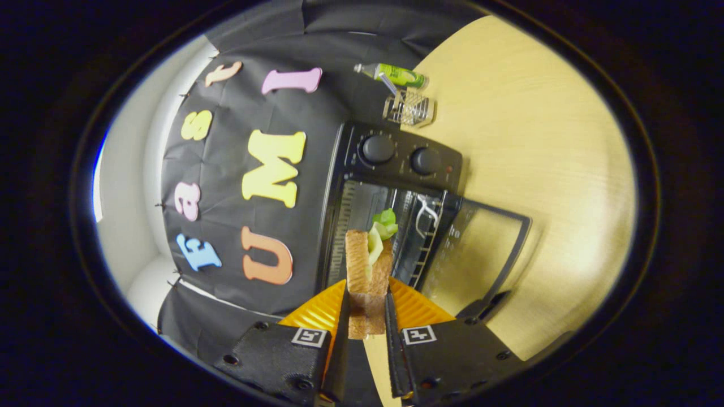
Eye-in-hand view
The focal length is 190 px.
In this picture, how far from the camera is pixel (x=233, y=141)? 0.66 metres
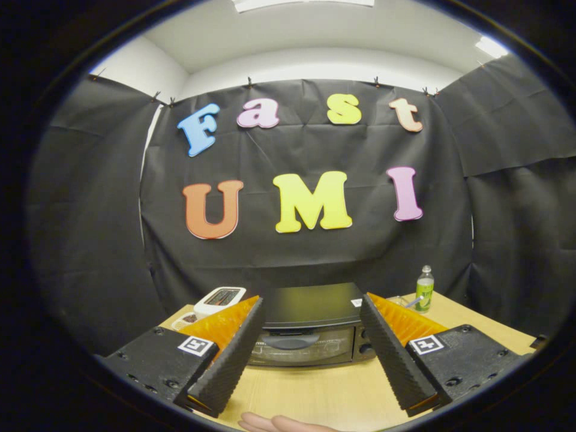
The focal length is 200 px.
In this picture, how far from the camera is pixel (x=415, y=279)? 0.76 metres
